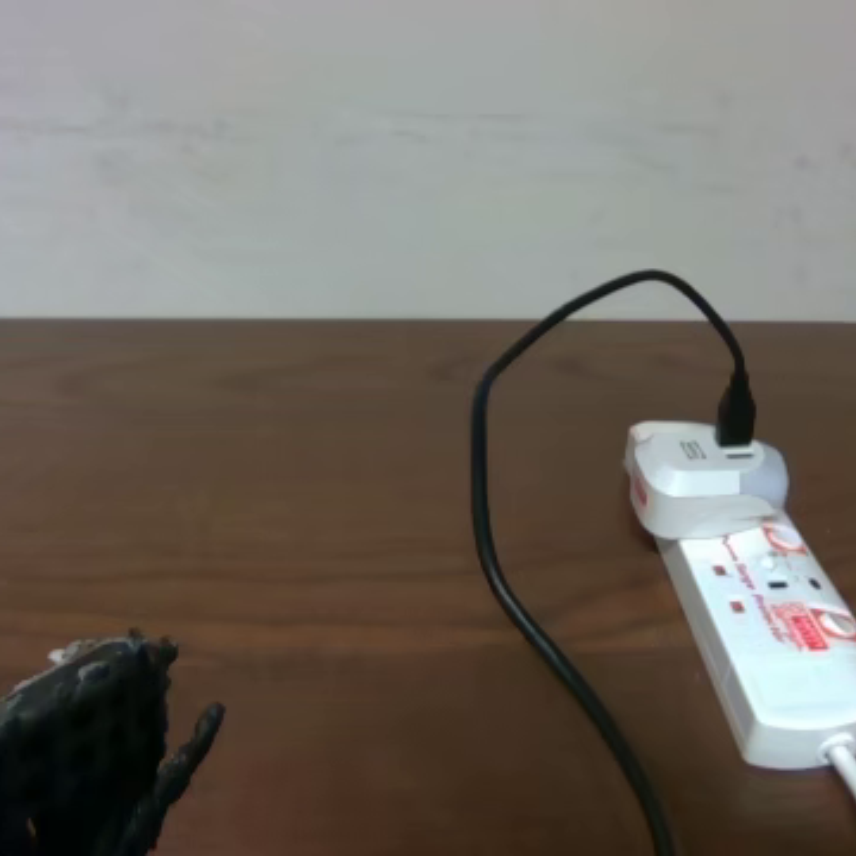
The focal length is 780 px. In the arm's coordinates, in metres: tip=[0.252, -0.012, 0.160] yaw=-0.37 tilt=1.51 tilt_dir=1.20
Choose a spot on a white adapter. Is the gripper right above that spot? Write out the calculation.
White adapter: pixel (812, 697)
Spot straight below the gripper: below the picture
Error right in the picture ≈ 0.106 m
Error up in the picture ≈ 0.132 m
Picture right, in the arm's axes = (cos(yaw), sin(yaw)) = (cos(-0.37), sin(-0.37)) = (0.932, -0.362)
Picture up, in the arm's axes = (-sin(yaw), cos(yaw)) = (0.362, 0.932)
Move = error right · picture right + error up · picture up = 0.106 · (0.932, -0.362) + 0.132 · (0.362, 0.932) = (0.147, 0.085) m
Goal = tip + move = (0.252, -0.012) + (0.147, 0.085) = (0.399, 0.073) m
Distance to move = √(0.147² + 0.085²) = 0.170 m
Lined up (within 0.02 m)? 0.170 ≥ 0.02, so no
